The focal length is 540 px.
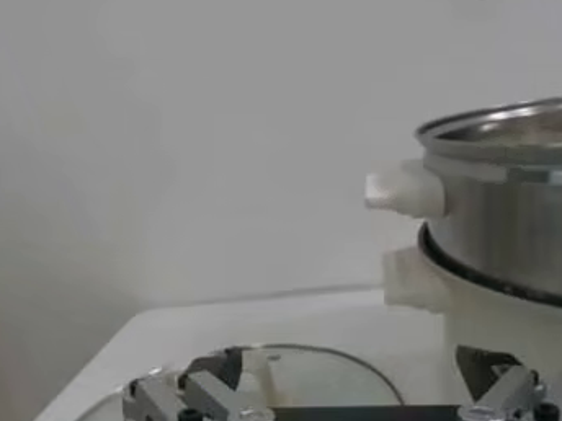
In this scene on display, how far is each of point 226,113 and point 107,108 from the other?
150 millimetres

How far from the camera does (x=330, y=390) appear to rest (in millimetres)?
462

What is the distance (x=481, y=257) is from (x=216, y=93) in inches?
17.96

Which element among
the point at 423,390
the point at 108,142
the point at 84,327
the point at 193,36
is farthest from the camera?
the point at 84,327

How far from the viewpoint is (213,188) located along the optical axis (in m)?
0.69

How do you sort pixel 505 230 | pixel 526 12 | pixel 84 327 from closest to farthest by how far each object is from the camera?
pixel 505 230, pixel 526 12, pixel 84 327

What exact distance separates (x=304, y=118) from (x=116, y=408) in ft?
1.22

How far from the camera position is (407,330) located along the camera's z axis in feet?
1.82

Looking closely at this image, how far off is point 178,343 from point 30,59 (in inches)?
15.41

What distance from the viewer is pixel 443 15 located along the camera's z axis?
591 mm

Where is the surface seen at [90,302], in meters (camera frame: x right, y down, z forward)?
(-0.260, 0.127, 0.754)

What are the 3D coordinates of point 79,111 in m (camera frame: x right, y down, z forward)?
(-0.249, -0.122, 0.690)

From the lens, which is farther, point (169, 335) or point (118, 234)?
point (118, 234)

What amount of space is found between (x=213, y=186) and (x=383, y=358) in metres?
0.31

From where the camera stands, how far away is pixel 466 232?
0.905ft

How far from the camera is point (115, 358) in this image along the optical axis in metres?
0.59

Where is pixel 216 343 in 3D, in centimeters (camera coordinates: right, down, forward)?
(-7.0, 14.5, 58.7)

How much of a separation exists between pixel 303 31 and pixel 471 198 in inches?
16.26

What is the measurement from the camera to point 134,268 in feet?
2.40

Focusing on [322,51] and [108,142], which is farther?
[108,142]

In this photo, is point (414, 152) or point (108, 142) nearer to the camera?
point (414, 152)

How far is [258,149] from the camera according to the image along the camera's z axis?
664mm

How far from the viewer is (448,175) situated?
28.2 centimetres
